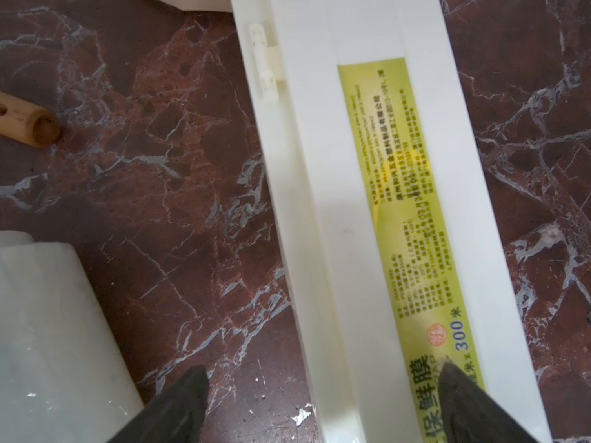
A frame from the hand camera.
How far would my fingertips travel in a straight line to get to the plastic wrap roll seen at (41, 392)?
approx. 118 mm
